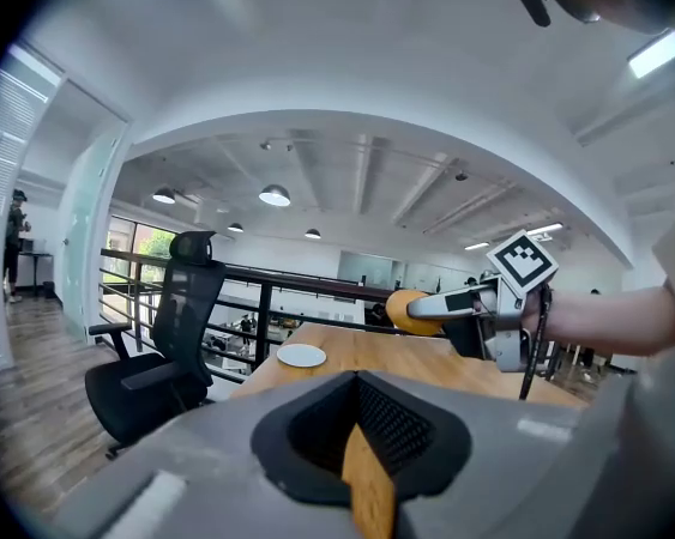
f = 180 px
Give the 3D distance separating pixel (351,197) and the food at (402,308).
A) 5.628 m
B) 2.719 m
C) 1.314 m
A) 5.628 m
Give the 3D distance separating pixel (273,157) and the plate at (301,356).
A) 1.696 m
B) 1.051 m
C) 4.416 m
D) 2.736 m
C) 4.416 m
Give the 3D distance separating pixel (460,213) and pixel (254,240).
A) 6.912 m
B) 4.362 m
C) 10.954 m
A) 6.912 m
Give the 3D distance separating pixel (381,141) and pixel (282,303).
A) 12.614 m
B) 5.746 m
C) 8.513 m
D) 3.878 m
B) 5.746 m
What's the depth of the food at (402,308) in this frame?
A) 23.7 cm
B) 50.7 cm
A) 23.7 cm
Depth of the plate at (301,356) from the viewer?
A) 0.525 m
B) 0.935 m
A) 0.525 m
